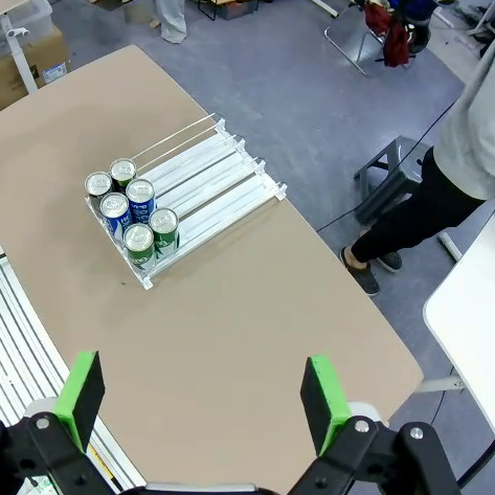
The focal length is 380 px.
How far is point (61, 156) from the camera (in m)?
0.858
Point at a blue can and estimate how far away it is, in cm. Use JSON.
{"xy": [139, 190], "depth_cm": 67.0}
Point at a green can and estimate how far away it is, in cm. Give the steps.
Location: (139, 242)
Edge pixels: (127, 249), (154, 246)
Size in the image = sqrt((154 - 127)^2 + (249 - 246)^2) = 27 px
True size: about 4.7 cm
Depth = focal length * true size / size in the image = 380 * 4.7 / 27 = 66.1 cm
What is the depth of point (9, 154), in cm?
85.6
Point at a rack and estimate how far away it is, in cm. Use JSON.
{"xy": [214, 182], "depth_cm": 84.2}
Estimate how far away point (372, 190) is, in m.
1.838
